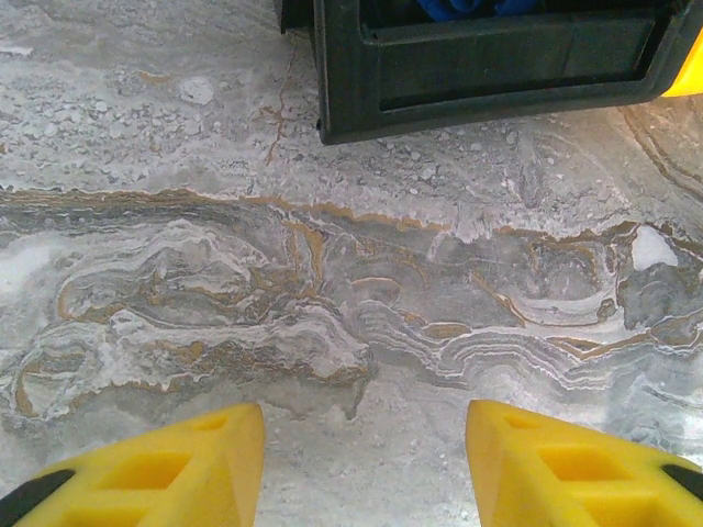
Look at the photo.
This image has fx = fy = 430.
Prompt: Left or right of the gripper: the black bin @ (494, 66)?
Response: right

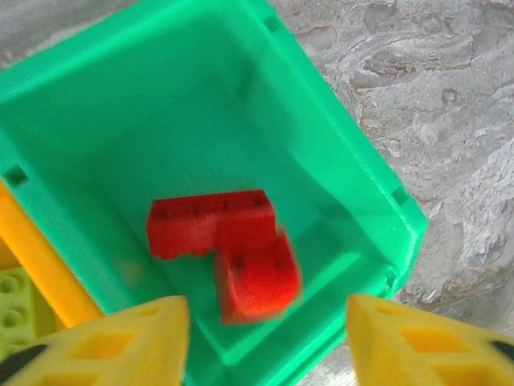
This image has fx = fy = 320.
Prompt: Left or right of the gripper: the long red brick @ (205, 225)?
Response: left

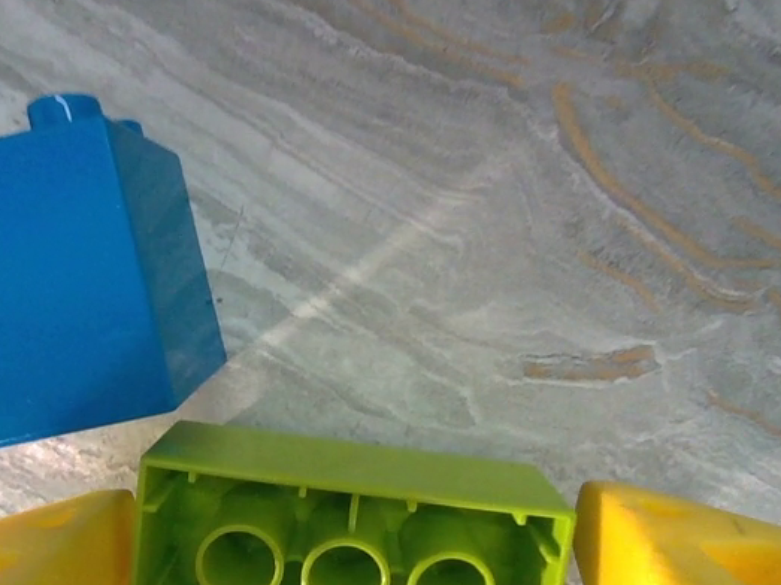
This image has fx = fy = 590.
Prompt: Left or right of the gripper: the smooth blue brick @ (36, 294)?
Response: left

